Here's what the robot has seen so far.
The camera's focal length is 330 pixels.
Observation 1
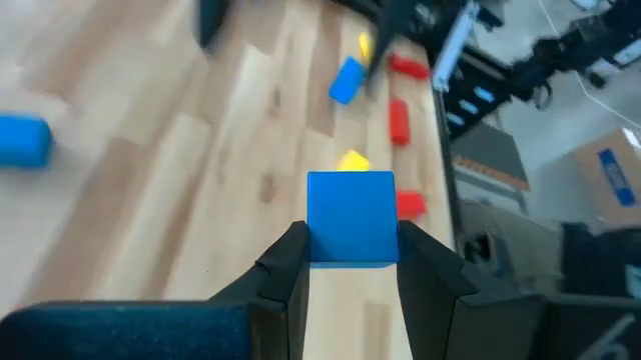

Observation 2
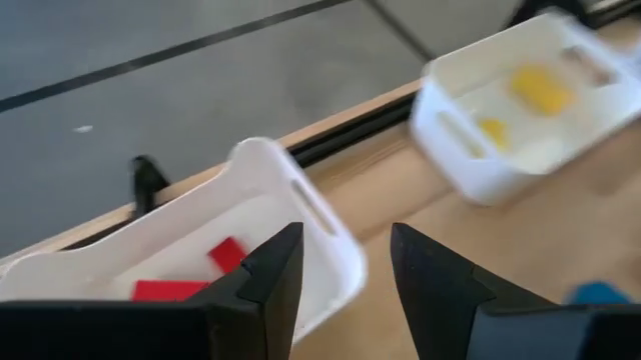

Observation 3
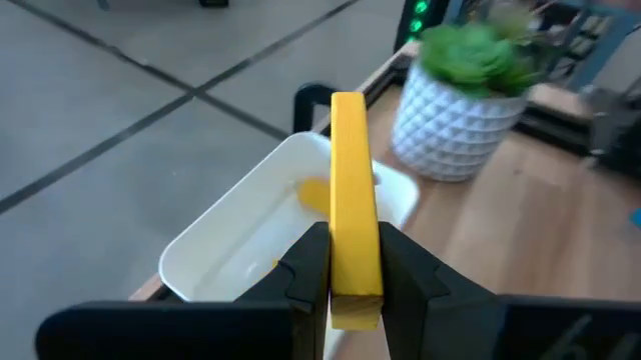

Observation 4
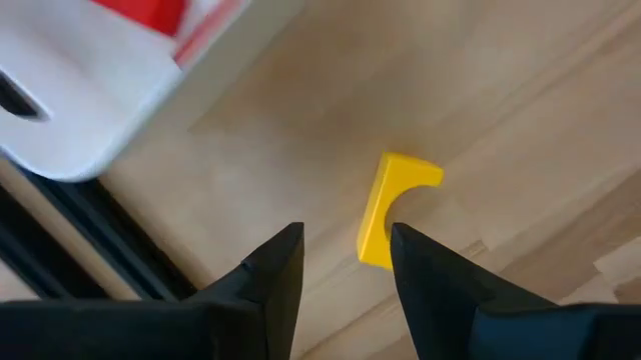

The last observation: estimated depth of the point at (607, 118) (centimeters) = 18.7
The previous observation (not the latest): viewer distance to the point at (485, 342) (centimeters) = 4.4
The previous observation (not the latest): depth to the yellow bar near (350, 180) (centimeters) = 10.8
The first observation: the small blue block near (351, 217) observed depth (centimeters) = 10.5
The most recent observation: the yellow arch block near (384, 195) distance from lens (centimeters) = 17.4
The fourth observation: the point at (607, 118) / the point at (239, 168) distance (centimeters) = 22.1
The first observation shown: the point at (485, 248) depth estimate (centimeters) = 37.9
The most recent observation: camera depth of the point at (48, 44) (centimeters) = 18.5
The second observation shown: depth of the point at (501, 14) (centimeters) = 195.1
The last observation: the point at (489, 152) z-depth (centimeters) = 19.5
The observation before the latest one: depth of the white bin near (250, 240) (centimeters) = 33.8
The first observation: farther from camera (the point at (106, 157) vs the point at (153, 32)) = point at (153, 32)
